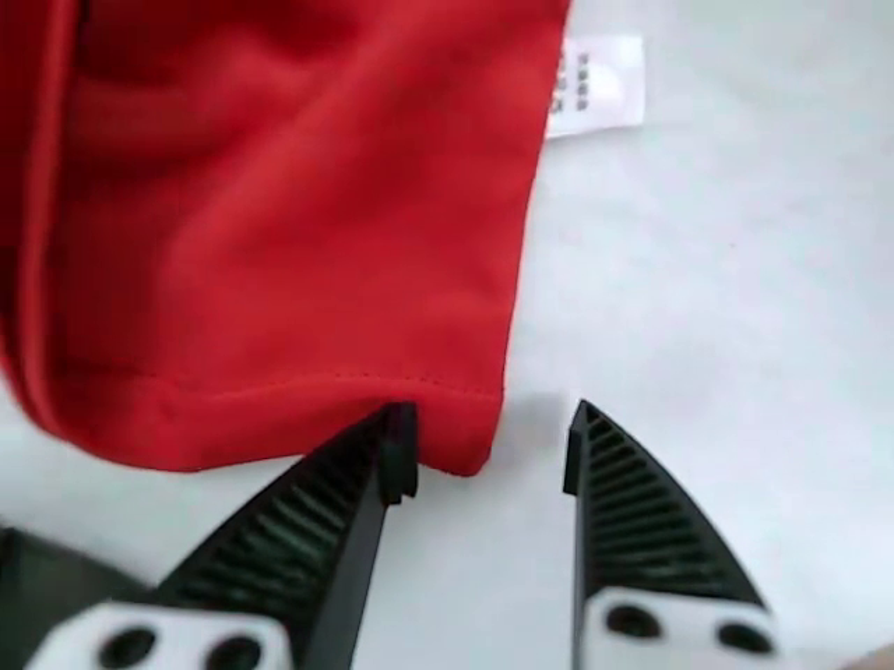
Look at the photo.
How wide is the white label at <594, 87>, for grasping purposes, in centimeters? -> 1.5 centimeters.
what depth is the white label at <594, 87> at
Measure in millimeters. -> 107 millimeters.
